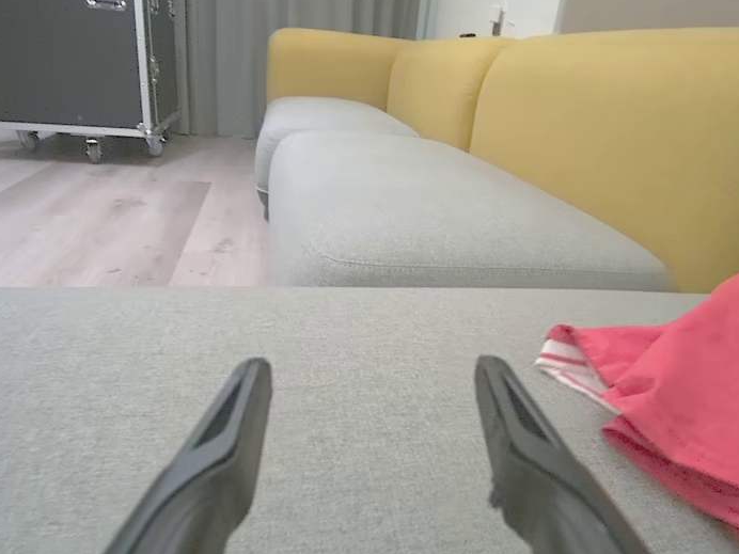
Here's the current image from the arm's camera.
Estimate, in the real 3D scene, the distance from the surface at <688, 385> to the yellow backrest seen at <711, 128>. 66.4 cm
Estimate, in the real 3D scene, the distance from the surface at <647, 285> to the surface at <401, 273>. 36.0 cm
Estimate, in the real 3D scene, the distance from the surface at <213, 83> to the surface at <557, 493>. 370.7 cm
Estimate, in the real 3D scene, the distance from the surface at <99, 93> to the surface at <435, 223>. 215.3 cm
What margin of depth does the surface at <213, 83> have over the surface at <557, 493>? 334.1 cm
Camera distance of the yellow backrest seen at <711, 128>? 76.3 cm
